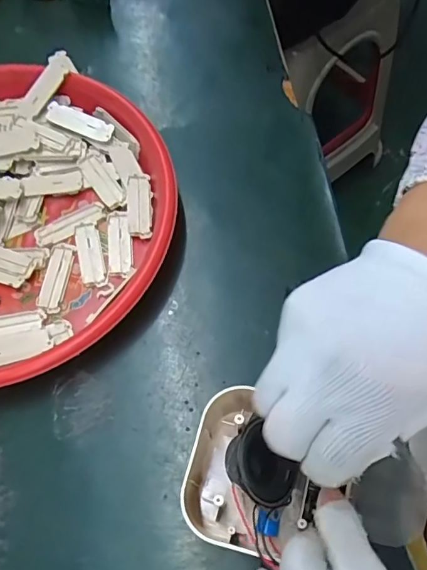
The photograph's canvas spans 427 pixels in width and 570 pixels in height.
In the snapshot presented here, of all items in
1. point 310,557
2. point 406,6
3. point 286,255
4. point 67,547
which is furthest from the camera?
point 406,6

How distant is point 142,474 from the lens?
12.02 inches

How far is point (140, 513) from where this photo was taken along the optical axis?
292mm

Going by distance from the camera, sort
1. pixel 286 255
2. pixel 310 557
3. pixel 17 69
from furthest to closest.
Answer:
pixel 17 69 → pixel 286 255 → pixel 310 557

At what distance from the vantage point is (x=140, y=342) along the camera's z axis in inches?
13.94

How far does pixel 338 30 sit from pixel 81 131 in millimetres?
691

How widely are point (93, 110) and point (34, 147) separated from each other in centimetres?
6.4

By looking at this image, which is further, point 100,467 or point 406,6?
point 406,6

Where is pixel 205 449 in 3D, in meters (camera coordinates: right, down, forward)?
(-0.006, 0.113, 0.310)

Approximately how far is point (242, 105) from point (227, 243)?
0.14 meters

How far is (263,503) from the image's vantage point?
0.834ft

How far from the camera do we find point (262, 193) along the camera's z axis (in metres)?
0.41

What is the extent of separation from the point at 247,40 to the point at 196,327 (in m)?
0.30

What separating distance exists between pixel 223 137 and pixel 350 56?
2.422 ft

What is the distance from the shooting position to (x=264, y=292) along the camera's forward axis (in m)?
0.38

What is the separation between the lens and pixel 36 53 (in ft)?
1.70

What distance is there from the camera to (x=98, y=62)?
498 mm

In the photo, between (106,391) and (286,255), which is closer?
(106,391)

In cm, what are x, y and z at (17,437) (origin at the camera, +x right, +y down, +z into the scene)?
(-13.8, 10.8, 32.2)

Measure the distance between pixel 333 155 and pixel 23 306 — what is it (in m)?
0.98

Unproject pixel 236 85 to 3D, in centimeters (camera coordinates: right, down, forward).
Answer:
(2.1, -18.2, 46.7)

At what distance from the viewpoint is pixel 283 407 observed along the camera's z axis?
21.4 centimetres

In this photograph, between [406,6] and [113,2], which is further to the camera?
[406,6]
